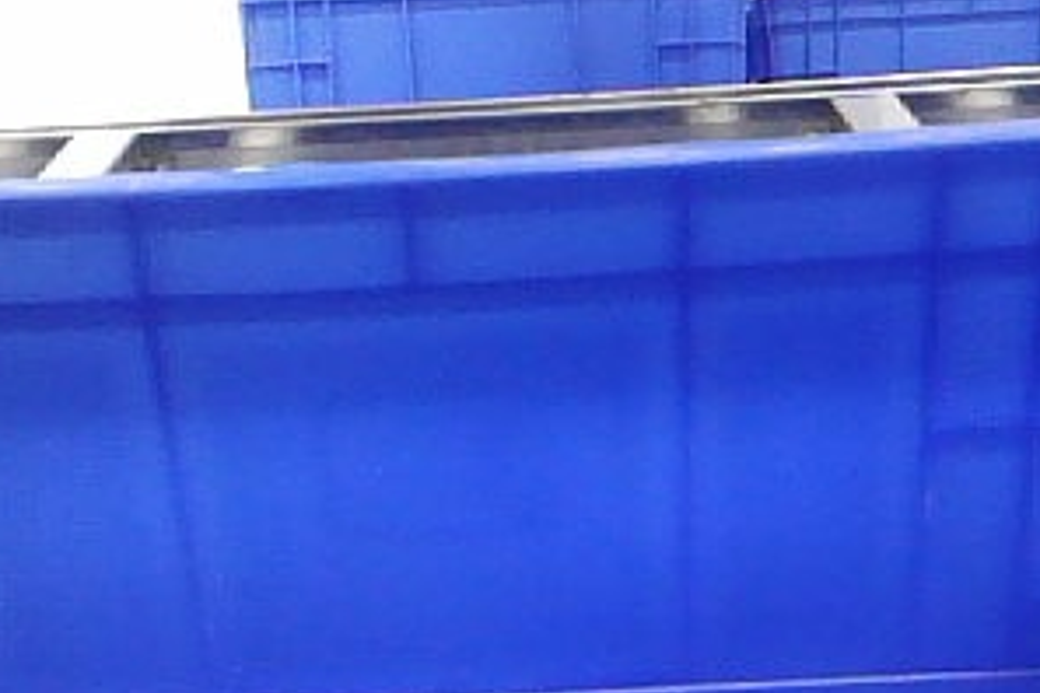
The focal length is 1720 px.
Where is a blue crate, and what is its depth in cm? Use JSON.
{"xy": [597, 19], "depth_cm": 149.0}
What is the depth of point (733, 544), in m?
0.479
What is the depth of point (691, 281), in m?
0.446
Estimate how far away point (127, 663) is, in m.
0.496
